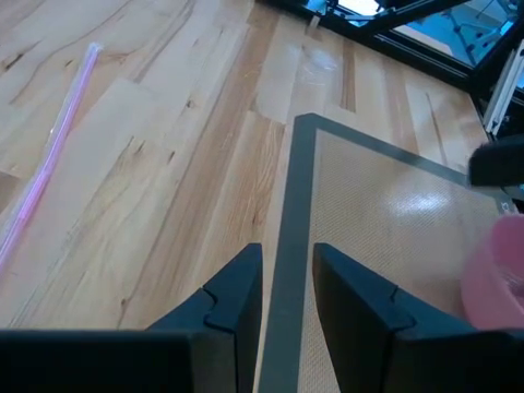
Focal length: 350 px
- Which lateral direction should the end effector move to line up with the straw at x=44, y=179?
- left
- Would the gripper's fingertips be short of the straw at x=44, y=179 after a 10in push forward? True or false?
- false
